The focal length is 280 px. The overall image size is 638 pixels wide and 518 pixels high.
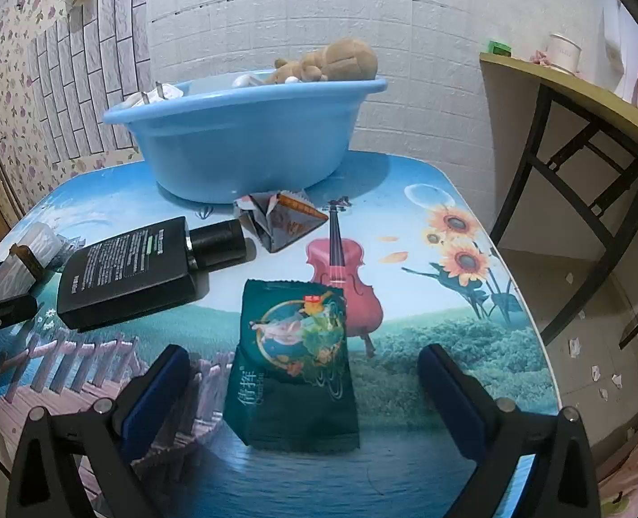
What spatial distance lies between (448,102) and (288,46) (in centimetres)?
43.1

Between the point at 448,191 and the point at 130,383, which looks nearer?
the point at 130,383

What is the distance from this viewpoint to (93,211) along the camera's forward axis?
0.21 m

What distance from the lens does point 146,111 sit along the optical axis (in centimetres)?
11.4

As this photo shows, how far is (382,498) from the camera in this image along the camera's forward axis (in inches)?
2.74

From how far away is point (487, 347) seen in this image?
0.12 m

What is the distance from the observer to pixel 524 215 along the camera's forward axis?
79.7 cm

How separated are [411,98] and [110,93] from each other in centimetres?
89.0

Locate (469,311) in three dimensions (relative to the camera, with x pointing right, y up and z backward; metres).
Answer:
(0.084, -0.028, -0.136)

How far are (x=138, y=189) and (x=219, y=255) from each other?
18.2 centimetres

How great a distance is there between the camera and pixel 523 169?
56.6 centimetres

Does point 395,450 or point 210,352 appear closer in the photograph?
point 395,450

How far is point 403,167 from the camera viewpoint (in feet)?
0.92

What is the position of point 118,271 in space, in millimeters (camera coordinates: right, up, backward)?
(-106, -6, -118)

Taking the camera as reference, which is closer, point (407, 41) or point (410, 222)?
point (410, 222)

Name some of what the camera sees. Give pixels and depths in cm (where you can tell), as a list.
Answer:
- dark green snack packet [295, 363]
- black bottle [136, 274]: 11.8 cm
- blue basin [239, 144]: 15.4 cm
- brown plush toy [334, 61]: 16.4 cm
- folded dark wrapper [282, 222]: 16.4 cm
- table [432, 337]: 12.4 cm

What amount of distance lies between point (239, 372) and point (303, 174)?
5.71 inches

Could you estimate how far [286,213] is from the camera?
163 mm
